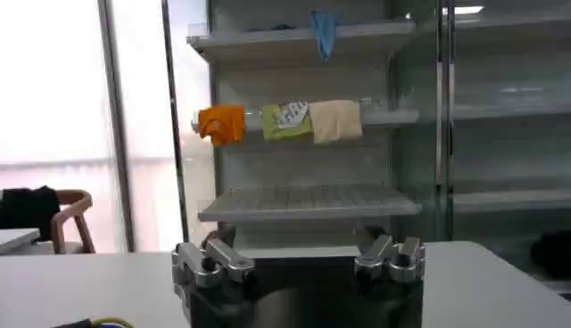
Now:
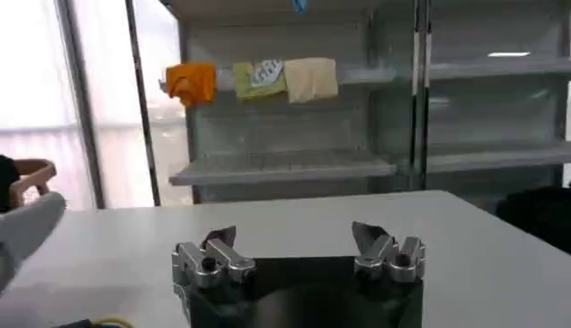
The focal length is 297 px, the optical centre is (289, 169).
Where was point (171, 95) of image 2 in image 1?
[202, 136]
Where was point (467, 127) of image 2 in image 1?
[494, 164]
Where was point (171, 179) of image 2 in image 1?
[199, 215]
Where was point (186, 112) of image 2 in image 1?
[215, 150]
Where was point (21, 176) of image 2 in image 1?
[62, 207]
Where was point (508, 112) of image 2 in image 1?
[538, 149]
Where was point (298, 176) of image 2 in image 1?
[322, 214]
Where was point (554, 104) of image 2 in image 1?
out of view
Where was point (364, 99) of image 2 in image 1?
[387, 136]
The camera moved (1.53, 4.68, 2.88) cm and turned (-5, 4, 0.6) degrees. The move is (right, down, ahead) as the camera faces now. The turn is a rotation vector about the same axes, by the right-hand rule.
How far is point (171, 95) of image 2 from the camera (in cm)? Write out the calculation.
Same point in image 1: (202, 136)
Lens distortion: small
With the camera's turn undone = (202, 136) rotated by (5, -4, -0.6) degrees = (177, 109)
Shift in y = 109 - 95 = 14 px
Pixels from centre = 109 - 169 = -60 px
Depth = (focal length * move down - pixels from centre * move ahead) / shift = (297 * 4.68 - (-60) * 2.88) / 14 = (1389.96 - (-172.8)) / 14 = 1562.76 / 14 = 111.6 cm
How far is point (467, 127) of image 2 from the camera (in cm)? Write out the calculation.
Same point in image 1: (494, 164)
Lens distortion: small
With the camera's turn undone = (494, 164) rotated by (5, -4, -0.6) degrees = (466, 137)
Shift in y = 137 - 127 = 10 px
Pixels from centre = 137 - 169 = -32 px
Depth = (focal length * move down - pixels from centre * move ahead) / shift = (297 * 4.68 - (-32) * 2.88) / 10 = (1389.96 - (-92.16)) / 10 = 1482.12 / 10 = 148.2 cm
